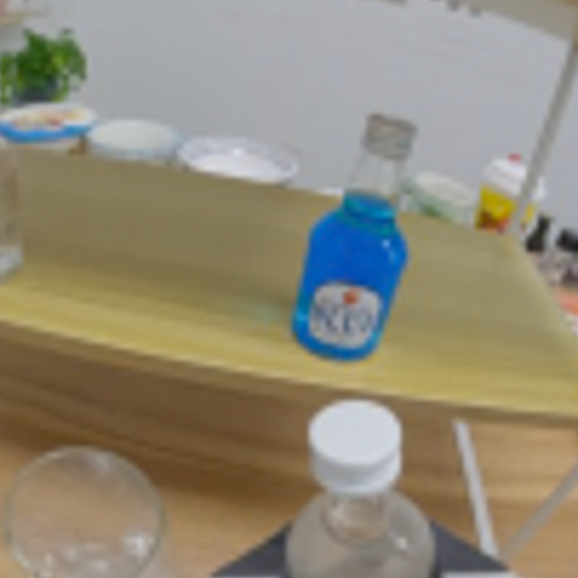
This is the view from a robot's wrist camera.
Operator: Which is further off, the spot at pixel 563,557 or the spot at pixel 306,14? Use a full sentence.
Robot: Of the two, the spot at pixel 563,557 and the spot at pixel 306,14, the farther is the spot at pixel 306,14.
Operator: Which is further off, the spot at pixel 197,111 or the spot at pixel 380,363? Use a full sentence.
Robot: Of the two, the spot at pixel 197,111 and the spot at pixel 380,363, the farther is the spot at pixel 197,111.
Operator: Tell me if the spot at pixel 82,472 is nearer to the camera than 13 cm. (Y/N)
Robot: N
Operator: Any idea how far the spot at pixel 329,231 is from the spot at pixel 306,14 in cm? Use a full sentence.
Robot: The spot at pixel 306,14 lies at a distance from the spot at pixel 329,231 of about 182.5 cm.
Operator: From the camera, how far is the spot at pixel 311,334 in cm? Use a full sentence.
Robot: The distance from the camera to the spot at pixel 311,334 comes out to 20.6 cm.
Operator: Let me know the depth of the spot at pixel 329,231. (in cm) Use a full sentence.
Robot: In camera coordinates, the spot at pixel 329,231 has a depth of 18.9 cm.
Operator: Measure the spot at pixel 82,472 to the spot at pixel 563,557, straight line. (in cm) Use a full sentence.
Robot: Taking depth into account, the spot at pixel 82,472 and the spot at pixel 563,557 are 33.5 cm apart.
